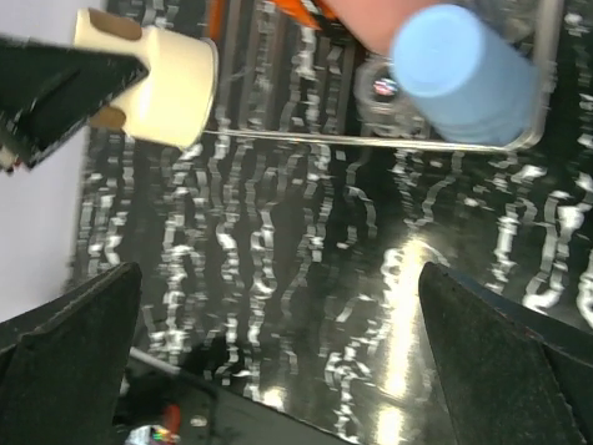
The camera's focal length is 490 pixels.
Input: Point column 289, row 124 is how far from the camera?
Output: 55.7 cm from the camera.
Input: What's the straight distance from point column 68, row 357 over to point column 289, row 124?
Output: Best guess: 48.0 cm.
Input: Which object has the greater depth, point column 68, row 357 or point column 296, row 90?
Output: Looks like point column 296, row 90.
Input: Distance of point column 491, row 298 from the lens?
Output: I'd say 11.3 cm.
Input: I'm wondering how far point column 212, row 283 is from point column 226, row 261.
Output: Straight line: 3.6 cm.
